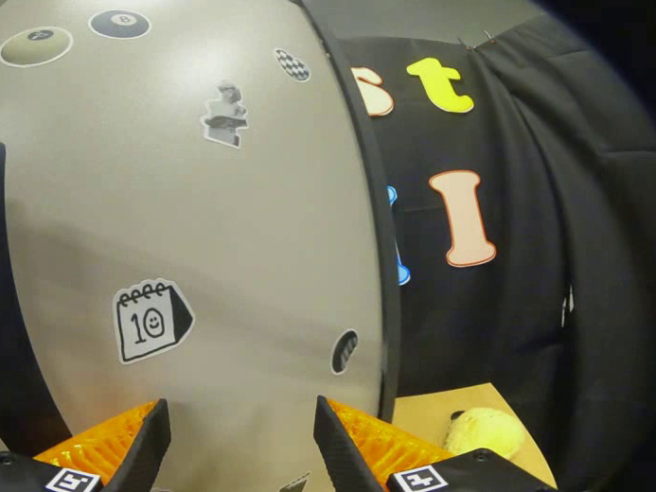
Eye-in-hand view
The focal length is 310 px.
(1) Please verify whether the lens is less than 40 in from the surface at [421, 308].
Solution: yes
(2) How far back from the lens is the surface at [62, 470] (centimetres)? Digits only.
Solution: 3.5
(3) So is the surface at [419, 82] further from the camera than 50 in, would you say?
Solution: no
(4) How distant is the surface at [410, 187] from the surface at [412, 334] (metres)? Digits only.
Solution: 0.452
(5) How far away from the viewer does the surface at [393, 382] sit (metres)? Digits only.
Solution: 0.322
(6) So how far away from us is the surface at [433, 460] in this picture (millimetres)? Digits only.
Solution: 77
